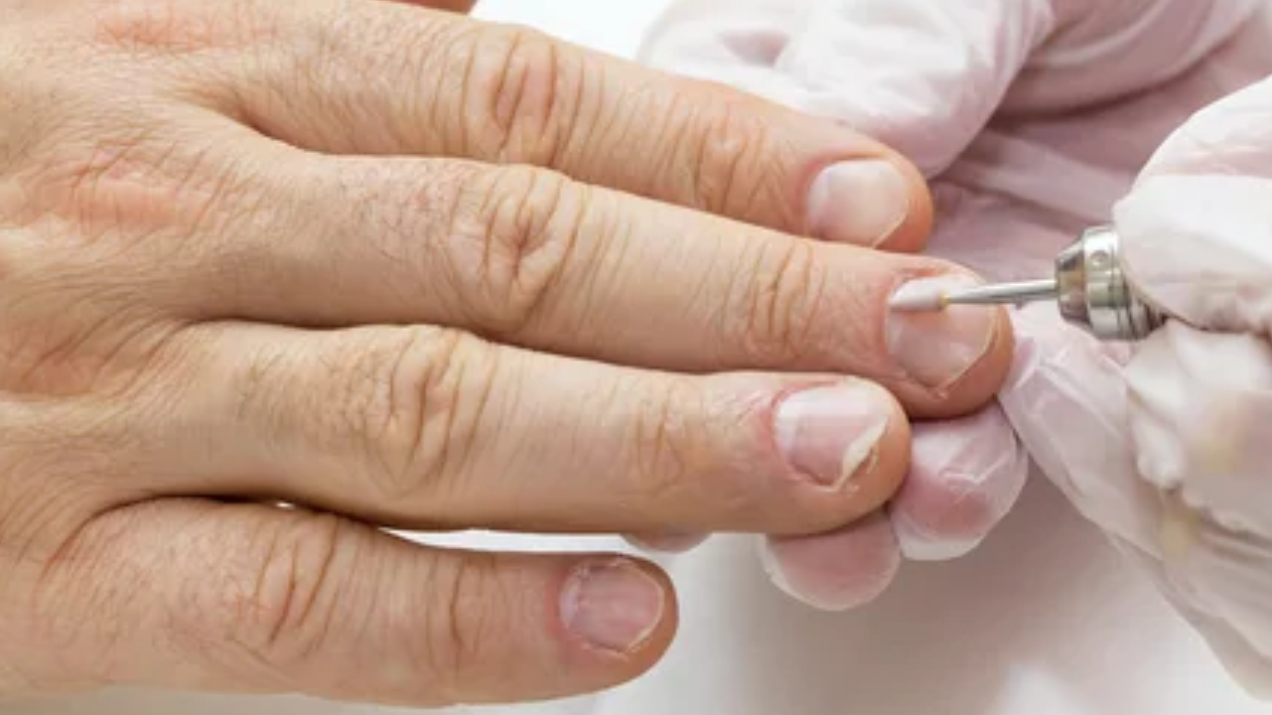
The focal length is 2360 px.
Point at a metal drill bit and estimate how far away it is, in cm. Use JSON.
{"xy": [978, 296], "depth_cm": 24.9}
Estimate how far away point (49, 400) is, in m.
0.27
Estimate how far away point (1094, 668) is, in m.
0.28
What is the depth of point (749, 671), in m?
0.28
